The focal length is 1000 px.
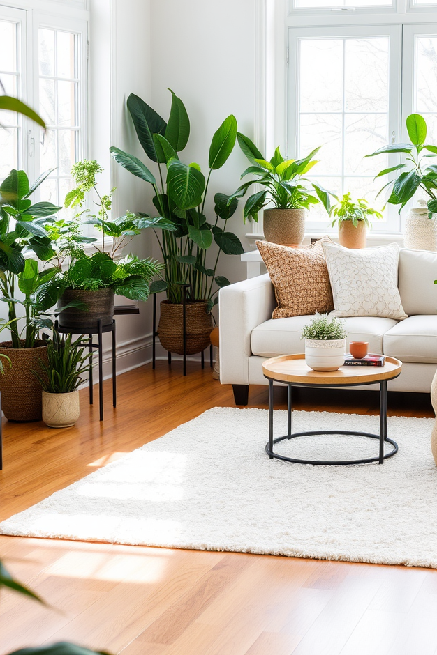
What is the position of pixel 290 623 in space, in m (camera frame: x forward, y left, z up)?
(2.72, -0.19, -0.79)

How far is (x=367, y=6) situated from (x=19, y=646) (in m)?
4.86

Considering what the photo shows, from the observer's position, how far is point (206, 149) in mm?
6464

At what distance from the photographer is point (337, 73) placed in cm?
637

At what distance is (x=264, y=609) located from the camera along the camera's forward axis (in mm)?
2808

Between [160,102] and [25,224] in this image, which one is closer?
[25,224]

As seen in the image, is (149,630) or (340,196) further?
(340,196)

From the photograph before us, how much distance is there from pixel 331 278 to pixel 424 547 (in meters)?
2.43

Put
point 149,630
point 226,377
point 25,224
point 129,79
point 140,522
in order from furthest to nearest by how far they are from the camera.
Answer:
point 129,79, point 226,377, point 25,224, point 140,522, point 149,630

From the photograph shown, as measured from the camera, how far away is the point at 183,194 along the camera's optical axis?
5.88 meters

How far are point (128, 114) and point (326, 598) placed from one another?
13.5 feet

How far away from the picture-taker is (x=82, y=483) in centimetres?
394

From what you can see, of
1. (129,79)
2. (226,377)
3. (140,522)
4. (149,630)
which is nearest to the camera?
(149,630)

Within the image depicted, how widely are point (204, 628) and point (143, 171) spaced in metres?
3.86

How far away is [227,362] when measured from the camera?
5255mm

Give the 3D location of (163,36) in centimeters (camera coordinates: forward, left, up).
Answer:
(651, 36, 193)

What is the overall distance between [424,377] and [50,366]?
1.84 m

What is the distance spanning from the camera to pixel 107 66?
6.03 meters

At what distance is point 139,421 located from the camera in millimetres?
4998

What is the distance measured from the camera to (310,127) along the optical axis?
6.48 meters

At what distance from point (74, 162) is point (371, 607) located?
3.87m

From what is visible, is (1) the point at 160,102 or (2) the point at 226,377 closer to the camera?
(2) the point at 226,377

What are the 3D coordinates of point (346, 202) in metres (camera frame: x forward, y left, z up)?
(5.88, -0.76, 0.75)
